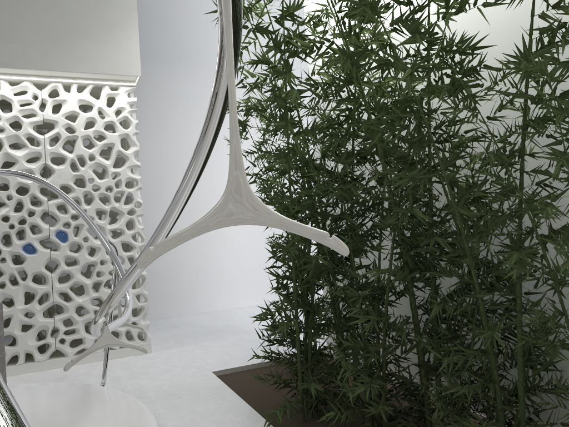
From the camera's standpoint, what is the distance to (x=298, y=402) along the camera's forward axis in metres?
3.50

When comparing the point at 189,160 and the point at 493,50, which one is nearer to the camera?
the point at 493,50

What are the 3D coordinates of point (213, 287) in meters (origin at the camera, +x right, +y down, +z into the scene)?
(-1.21, 1.26, 8.37)

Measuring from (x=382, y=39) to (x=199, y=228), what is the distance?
264 centimetres

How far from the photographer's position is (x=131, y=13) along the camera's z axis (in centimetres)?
541

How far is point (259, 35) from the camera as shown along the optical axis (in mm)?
8946

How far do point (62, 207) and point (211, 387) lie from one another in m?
3.49

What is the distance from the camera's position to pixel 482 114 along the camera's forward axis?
10.6ft

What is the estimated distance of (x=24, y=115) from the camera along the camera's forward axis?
552 cm

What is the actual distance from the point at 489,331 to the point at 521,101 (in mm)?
1412

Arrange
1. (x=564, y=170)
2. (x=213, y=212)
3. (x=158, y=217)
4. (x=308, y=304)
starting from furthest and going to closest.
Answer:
(x=158, y=217), (x=308, y=304), (x=564, y=170), (x=213, y=212)

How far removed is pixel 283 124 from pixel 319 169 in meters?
0.66

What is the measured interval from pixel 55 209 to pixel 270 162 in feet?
8.32

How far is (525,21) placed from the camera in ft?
9.51

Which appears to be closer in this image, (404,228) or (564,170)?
(564,170)

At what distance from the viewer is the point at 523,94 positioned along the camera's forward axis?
181 cm

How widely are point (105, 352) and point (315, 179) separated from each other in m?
2.51

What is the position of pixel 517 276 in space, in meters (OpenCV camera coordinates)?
(0.99, 0.27, 2.10)

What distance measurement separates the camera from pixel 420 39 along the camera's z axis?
7.84ft

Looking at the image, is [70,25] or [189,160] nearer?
[70,25]

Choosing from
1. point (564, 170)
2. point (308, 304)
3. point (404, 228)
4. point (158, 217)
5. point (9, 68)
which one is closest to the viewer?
point (564, 170)

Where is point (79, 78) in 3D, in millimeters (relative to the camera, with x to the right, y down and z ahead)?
(-2287, -1507, 5488)

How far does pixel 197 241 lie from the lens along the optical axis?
27.2 feet
